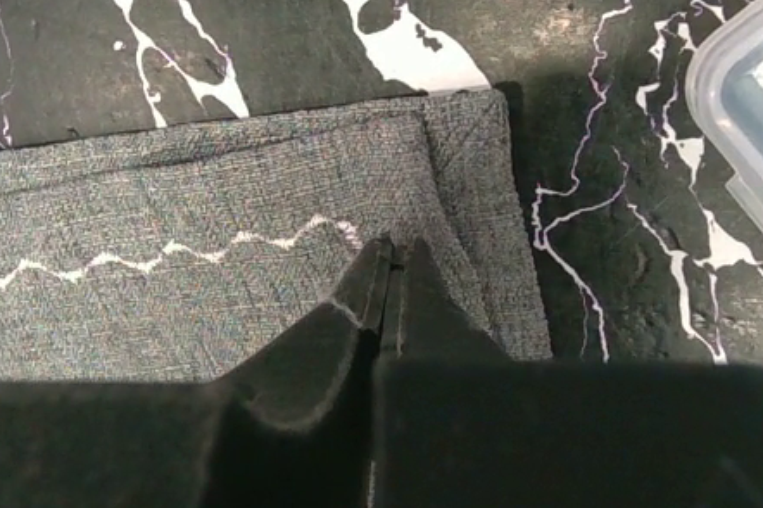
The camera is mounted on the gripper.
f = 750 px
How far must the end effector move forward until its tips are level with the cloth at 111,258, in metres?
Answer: 0.017 m
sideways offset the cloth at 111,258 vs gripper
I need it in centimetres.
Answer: 6.9 cm left
